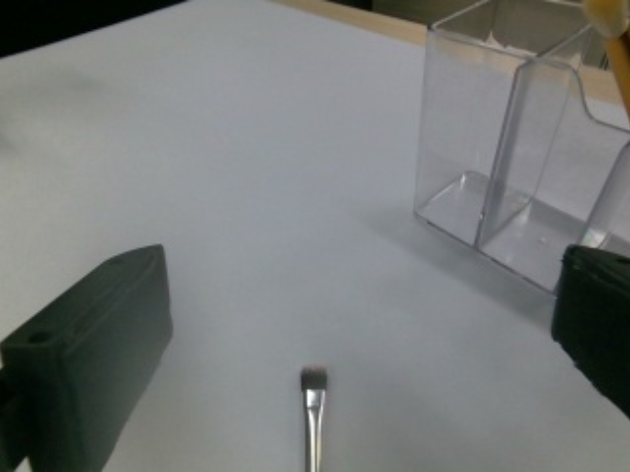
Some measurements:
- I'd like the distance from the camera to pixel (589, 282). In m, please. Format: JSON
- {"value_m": 0.081}
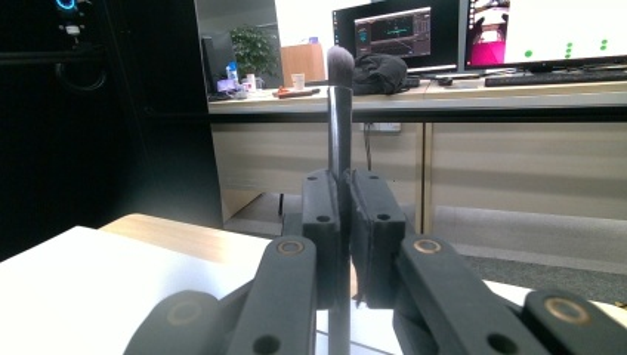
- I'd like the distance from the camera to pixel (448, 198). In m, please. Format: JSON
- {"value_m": 1.382}
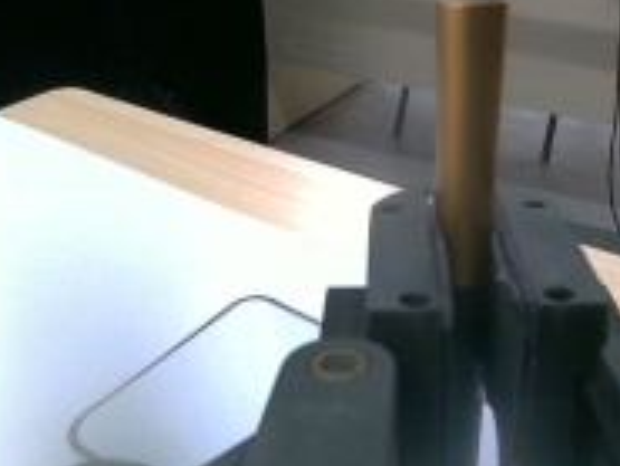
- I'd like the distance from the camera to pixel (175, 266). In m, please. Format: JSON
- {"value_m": 0.398}
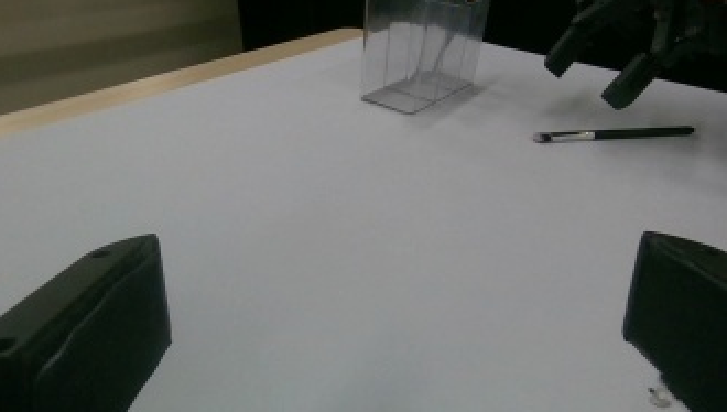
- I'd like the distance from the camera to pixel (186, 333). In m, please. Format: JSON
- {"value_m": 0.203}
